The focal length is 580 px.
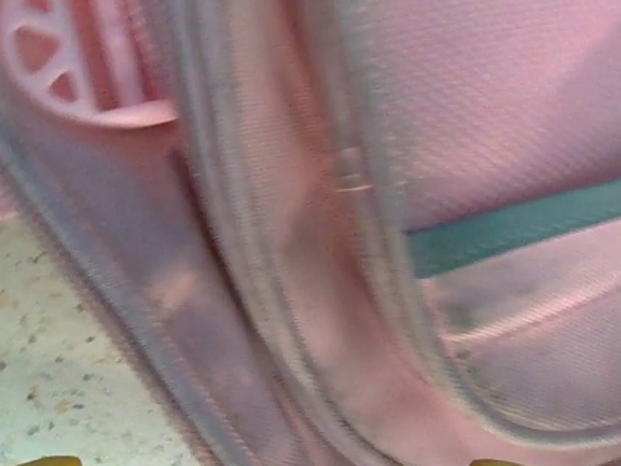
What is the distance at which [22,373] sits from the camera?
13.6 cm

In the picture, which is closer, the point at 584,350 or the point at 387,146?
the point at 387,146

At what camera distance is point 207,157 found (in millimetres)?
105

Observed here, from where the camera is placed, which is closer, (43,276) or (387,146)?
(387,146)

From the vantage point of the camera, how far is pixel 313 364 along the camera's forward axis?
4.69 inches

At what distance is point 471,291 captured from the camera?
115 millimetres

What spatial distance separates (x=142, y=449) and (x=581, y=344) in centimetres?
11.5

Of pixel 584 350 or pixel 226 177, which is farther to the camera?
pixel 584 350

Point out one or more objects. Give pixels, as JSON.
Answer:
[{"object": "round pink buckle", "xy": [74, 30]}]

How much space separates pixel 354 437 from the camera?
12.6cm

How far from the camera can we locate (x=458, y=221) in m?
0.113

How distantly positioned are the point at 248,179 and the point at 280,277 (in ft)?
0.068

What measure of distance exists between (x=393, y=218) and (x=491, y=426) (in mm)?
54

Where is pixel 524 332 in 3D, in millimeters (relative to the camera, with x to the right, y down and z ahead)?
(46, 22, 126)

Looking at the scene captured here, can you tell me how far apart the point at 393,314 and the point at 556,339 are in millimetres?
41

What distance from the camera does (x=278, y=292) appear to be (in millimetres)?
113

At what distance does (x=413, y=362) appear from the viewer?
122 millimetres

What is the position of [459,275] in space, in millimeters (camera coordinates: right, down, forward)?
(29, 8, 114)
